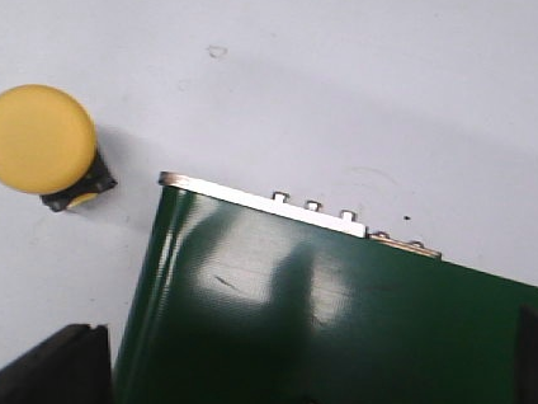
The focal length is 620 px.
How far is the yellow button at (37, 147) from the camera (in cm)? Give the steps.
Actual size ≈ 3.7 cm
Opposite edges: (37, 85), (37, 193)
Apparent size = 193 − 85 = 108 px
Distance from the camera = focal length × actual size ÷ apparent size = 620 × 3.7 ÷ 108 = 21.2 cm
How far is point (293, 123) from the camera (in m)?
0.308
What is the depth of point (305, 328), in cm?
23.5
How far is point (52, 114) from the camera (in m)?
0.217
